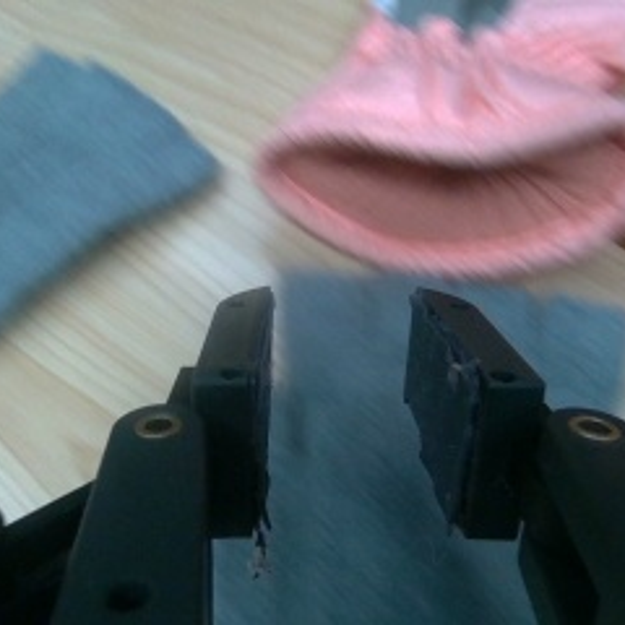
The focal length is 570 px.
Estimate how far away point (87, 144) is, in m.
0.19
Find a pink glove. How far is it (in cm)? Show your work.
Position in the image: (407, 170)
Edges: (466, 37), (466, 274)
Apparent span = 274 − 37 = 237 px
Actual span ≈ 6.8 cm
Distance = focal length × actual span / apparent span = 570 × 6.8 / 237 = 16.4 cm
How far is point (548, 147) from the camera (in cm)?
13.8
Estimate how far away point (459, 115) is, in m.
0.14
